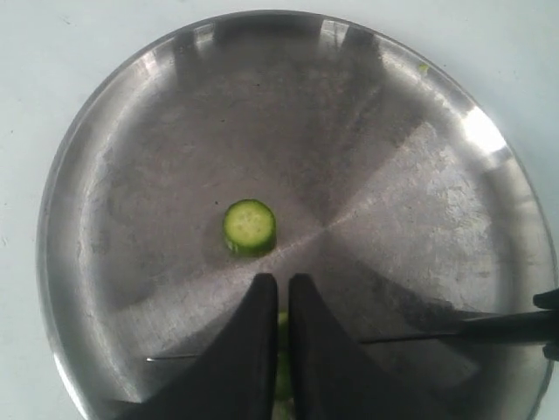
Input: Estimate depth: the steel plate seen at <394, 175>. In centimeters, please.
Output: ~25.2 centimeters
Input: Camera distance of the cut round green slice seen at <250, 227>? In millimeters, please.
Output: ~203 millimeters
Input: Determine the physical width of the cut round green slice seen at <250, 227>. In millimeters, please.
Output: ~25 millimeters
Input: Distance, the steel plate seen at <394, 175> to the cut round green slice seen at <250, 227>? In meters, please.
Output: ~0.099 meters
